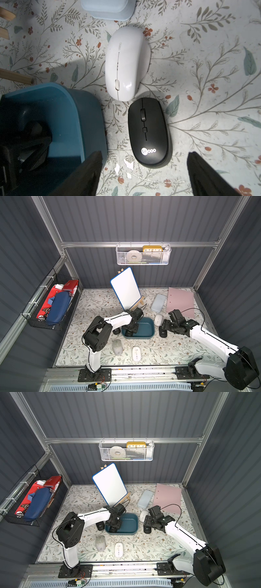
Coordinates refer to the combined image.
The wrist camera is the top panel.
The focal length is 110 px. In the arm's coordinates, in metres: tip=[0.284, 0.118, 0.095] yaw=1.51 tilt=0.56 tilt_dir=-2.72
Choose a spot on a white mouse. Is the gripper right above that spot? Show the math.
White mouse: pixel (127, 63)
Spot straight below the gripper: (158, 134)
Offset right in the image: about -0.045 m
Offset up in the image: about 0.091 m
Image right, in the arm's axes = (cos(yaw), sin(yaw)) = (cos(1.51), sin(1.51)) = (0.061, 0.998)
Image up, in the arm's axes = (-sin(yaw), cos(yaw)) = (-0.998, 0.061)
Move = offset right * image right + offset up * image up = -0.045 * (0.061, 0.998) + 0.091 * (-0.998, 0.061) = (-0.094, -0.039) m
Target = tip + move = (0.284, 0.118) + (-0.094, -0.039) = (0.190, 0.079) m
Length of the move = sqrt((-0.094)^2 + (-0.039)^2) = 0.102 m
Lined up (within 0.02 m)? 0.102 >= 0.02, so no
